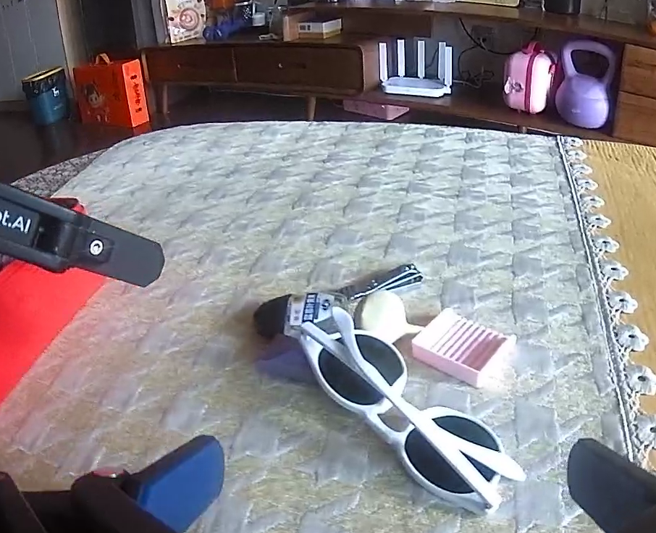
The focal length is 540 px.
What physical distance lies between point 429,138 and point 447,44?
1.464m

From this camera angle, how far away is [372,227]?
1.310ft

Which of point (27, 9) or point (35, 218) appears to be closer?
point (35, 218)

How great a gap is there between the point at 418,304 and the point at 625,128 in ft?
4.528

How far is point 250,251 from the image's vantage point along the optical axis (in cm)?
38.7

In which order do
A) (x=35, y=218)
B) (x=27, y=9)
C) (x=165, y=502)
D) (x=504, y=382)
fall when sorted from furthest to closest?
(x=27, y=9) > (x=504, y=382) > (x=35, y=218) > (x=165, y=502)

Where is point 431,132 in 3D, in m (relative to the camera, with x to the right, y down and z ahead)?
(0.107, -0.143, 0.554)

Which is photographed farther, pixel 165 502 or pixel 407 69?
pixel 407 69

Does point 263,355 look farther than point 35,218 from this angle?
Yes

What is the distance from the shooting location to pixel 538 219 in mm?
391

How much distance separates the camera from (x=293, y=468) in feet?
0.748

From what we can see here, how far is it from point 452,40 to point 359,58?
0.361 m

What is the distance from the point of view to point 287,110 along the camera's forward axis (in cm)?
213.6

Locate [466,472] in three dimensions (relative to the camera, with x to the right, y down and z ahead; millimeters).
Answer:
(54, 81, 197)

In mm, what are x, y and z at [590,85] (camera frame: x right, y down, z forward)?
(745, -548, 1381)

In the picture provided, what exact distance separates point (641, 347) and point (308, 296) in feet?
0.636

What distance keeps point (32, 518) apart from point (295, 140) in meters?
0.522

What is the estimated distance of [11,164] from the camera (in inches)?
87.23

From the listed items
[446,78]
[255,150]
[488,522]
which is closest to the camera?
[488,522]

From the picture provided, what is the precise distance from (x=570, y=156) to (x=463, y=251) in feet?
0.726

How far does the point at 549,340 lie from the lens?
0.918 ft

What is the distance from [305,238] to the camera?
393 millimetres

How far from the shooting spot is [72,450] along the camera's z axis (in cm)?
24.6
